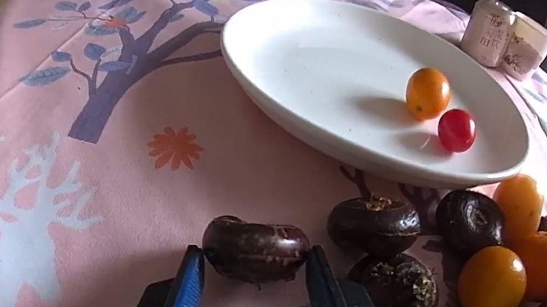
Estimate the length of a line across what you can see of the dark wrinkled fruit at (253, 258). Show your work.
Physical size ≈ 2.2 cm
Opposite edges: (249, 282), (259, 223)
Apparent size = √((259 - 249)² + (282 - 223)²) = 60 px
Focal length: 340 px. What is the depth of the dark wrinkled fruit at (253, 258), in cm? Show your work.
Depth = focal length × physical size / apparent size = 340 × 2.2 / 60 = 12.5 cm
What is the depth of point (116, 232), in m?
0.148
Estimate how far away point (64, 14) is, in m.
0.311
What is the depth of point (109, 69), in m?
0.239
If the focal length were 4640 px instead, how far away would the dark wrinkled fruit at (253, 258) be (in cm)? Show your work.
Depth = focal length × physical size / apparent size = 4640 × 2.2 / 60 = 170.1 cm
